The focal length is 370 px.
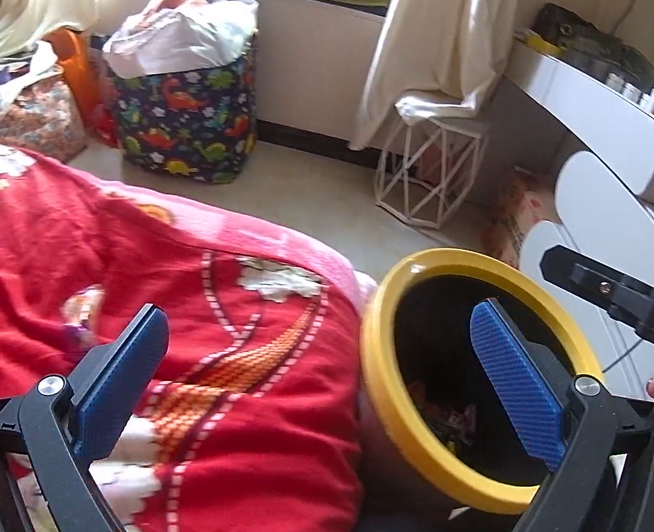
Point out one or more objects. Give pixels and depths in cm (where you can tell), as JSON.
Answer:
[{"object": "white wire stool", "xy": [427, 178]}, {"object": "dinosaur-print laundry bag", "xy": [189, 118], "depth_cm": 102.8}, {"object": "small wrapper", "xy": [75, 335], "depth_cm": 20.8}, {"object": "red blanket", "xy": [13, 282], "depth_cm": 23.5}]

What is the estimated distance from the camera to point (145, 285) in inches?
11.50

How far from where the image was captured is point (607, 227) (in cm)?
57.2

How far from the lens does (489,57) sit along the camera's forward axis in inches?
38.38

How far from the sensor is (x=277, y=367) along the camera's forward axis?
275mm

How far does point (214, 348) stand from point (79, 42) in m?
1.55

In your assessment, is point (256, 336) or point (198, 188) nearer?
point (256, 336)

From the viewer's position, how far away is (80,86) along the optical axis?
1.15 meters

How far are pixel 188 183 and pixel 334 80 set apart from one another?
2.273ft

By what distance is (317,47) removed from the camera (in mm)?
1240

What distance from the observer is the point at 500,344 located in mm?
98

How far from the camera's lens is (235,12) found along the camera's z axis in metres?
0.95

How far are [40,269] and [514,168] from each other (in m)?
1.48

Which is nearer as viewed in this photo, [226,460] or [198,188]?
[226,460]

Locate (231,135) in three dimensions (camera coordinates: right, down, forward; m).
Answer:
(-0.323, -0.433, 1.167)

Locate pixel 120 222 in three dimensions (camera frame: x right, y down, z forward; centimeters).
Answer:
(-18.6, -3.4, 29.7)

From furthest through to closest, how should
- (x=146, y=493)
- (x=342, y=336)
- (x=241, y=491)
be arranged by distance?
(x=342, y=336)
(x=241, y=491)
(x=146, y=493)

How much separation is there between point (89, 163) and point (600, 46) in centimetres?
195.2
